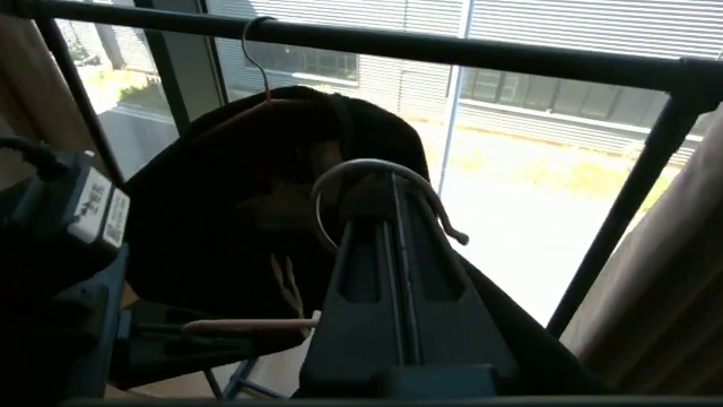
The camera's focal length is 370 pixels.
Operator: Verify: the spot at x=497, y=20 has smaller depth from the camera than the spot at x=636, y=374. (Y/N)
Robot: Y
Operator: The spot at x=245, y=371 closer than the spot at x=710, y=285? (Y/N)
Robot: N
Operator: What depth would a depth sensor at the camera report for the spot at x=563, y=61 in inches?
Robot: 15.2
